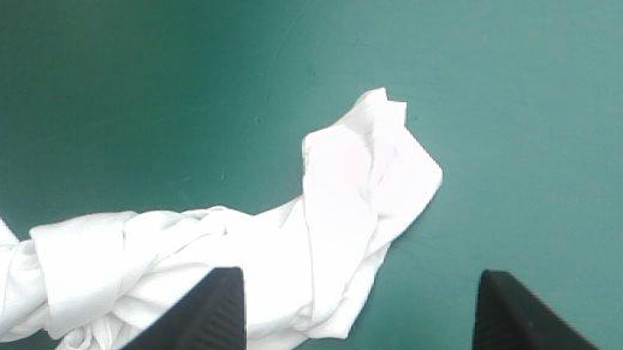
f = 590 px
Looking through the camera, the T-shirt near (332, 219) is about three hundred thirty-seven millimetres away.
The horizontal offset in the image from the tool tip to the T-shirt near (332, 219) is fourteen millimetres left.
